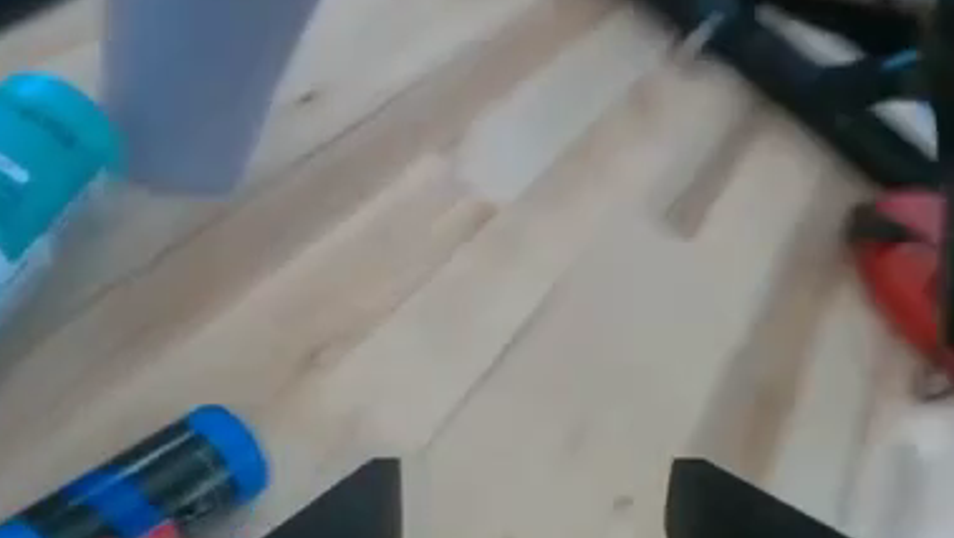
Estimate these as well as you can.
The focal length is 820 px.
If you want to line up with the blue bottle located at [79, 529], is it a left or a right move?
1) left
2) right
1
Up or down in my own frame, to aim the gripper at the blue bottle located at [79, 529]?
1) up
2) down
2
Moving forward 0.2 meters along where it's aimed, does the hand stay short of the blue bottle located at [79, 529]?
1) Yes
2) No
2
